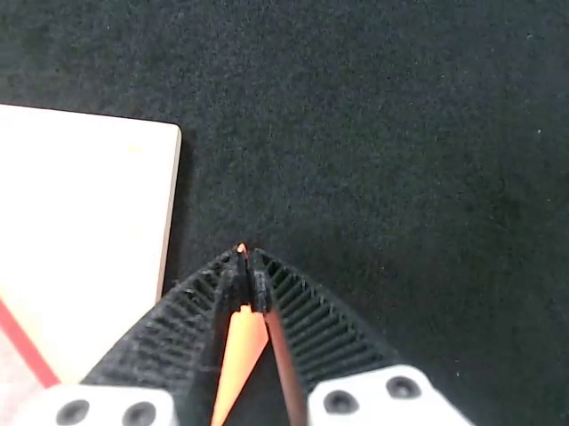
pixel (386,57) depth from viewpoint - 18 cm.
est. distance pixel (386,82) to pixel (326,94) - 3 cm.
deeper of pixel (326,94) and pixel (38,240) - Pixel (326,94).
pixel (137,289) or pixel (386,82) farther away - Pixel (386,82).
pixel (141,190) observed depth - 15 cm.
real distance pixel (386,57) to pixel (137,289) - 14 cm.
